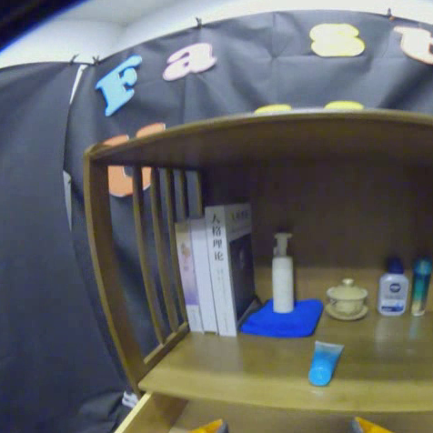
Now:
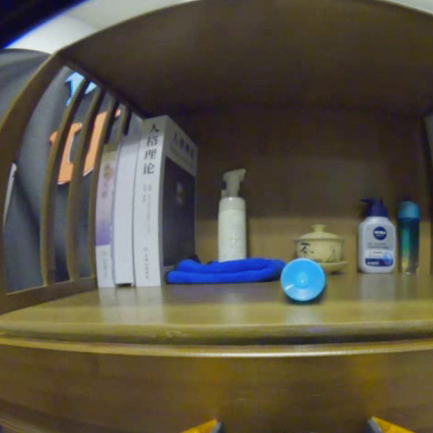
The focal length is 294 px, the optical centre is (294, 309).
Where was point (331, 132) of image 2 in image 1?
[365, 189]
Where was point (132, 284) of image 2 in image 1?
[216, 332]
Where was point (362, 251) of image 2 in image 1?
[380, 300]
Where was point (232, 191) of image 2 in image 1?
[282, 250]
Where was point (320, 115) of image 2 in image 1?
[356, 169]
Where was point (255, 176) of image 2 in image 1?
[300, 232]
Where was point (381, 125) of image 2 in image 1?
[411, 178]
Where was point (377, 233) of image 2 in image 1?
[393, 287]
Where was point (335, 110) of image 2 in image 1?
[369, 164]
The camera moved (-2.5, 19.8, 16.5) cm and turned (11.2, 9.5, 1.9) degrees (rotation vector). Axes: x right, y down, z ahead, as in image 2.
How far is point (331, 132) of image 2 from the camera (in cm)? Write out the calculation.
Match in image 1: (365, 189)
Lens distortion: too large to triangulate
Estimated depth: about 43.9 cm
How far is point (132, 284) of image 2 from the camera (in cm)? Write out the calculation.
Match in image 1: (216, 332)
Lens distortion: too large to triangulate
Estimated depth: about 33.2 cm
